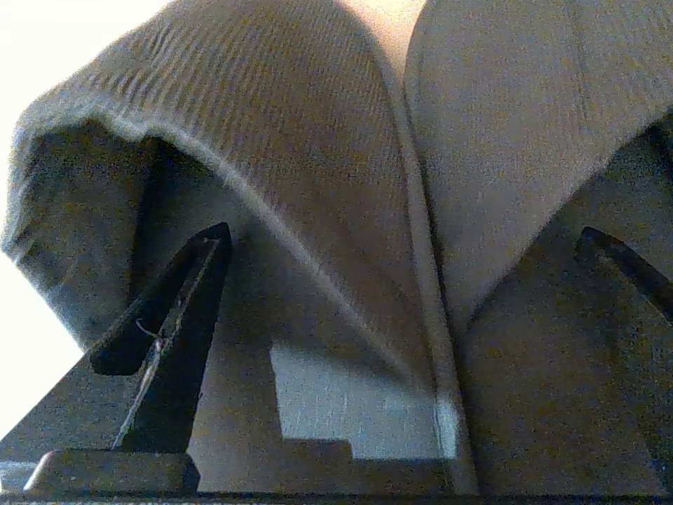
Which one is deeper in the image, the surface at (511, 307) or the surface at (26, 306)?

the surface at (26, 306)

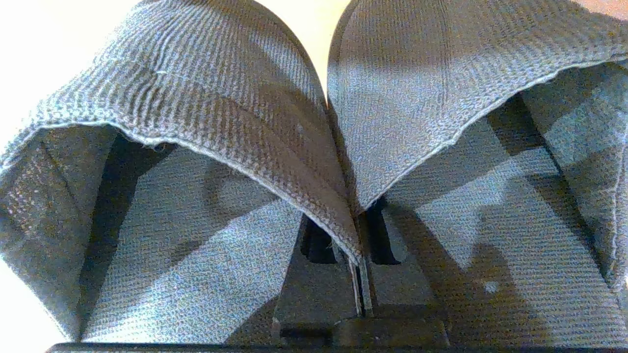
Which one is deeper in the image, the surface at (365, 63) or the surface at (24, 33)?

the surface at (24, 33)

